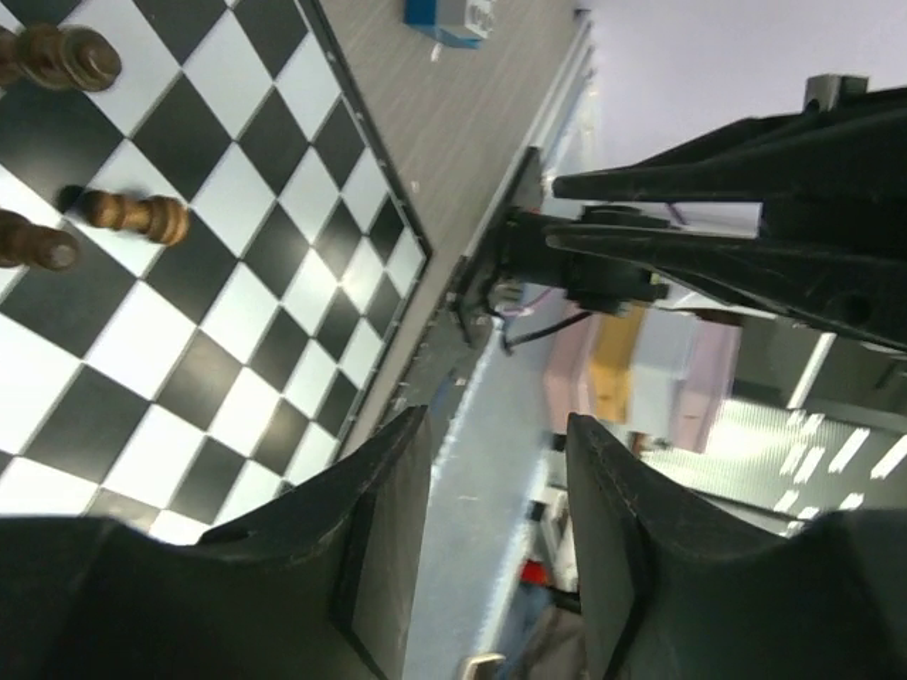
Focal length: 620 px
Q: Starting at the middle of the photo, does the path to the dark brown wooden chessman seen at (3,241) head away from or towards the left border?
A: towards
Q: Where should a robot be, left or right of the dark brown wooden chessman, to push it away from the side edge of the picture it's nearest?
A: left
